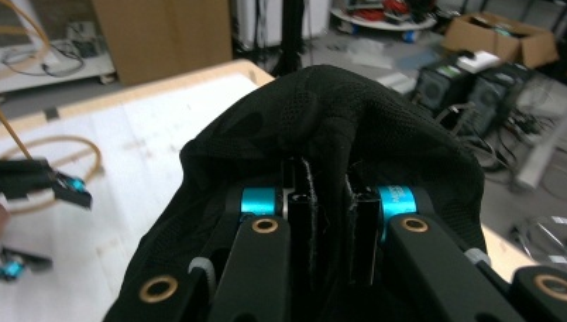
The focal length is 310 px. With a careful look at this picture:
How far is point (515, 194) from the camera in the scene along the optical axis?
1.357 metres

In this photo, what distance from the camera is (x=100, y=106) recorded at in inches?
23.25

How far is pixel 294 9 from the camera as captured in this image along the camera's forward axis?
140.7 cm

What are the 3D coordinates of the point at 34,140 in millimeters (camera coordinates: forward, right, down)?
(508, -412, -34)

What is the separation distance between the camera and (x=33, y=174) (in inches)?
12.66

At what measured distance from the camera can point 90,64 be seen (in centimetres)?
201.2

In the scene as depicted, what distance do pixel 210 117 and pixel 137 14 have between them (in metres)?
1.636

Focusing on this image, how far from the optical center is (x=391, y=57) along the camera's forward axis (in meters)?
2.482

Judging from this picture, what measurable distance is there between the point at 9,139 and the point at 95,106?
5.53 inches

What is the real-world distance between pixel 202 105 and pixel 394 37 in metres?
2.715

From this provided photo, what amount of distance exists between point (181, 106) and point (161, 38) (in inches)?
63.67

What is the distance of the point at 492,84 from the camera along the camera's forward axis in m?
1.418

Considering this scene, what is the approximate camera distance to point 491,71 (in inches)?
58.39

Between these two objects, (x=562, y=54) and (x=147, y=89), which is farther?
(x=562, y=54)

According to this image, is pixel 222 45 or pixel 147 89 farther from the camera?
pixel 222 45

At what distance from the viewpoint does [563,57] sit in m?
2.045

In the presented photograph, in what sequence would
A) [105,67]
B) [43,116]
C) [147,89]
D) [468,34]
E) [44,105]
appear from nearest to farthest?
1. [43,116]
2. [147,89]
3. [44,105]
4. [105,67]
5. [468,34]

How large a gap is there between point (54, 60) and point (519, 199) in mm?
2765

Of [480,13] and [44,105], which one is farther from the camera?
[480,13]

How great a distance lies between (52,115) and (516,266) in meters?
0.762

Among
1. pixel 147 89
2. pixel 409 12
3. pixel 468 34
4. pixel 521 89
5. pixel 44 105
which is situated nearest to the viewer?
pixel 147 89

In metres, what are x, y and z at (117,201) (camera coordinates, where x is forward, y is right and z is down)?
(0.414, -0.223, 0.054)

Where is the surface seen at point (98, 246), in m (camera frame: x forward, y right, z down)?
(0.362, -0.218, 0.101)
